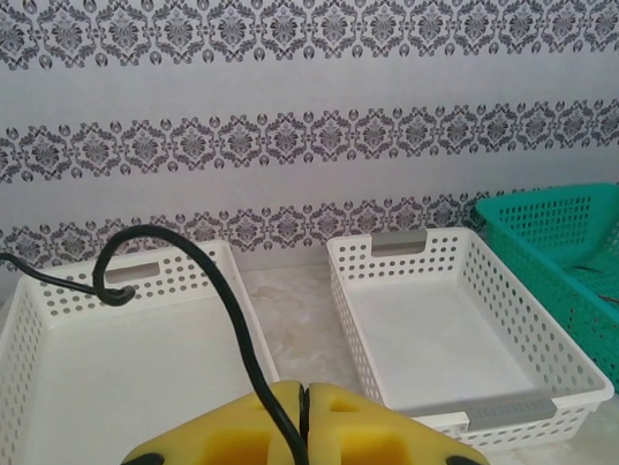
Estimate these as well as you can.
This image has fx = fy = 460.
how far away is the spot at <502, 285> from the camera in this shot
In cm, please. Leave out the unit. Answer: 55.8
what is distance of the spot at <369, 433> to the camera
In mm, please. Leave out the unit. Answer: 72
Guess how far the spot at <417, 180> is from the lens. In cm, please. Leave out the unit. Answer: 66.2
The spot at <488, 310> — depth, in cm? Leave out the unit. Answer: 58.7
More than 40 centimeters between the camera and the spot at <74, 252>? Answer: yes
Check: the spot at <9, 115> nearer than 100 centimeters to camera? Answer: yes
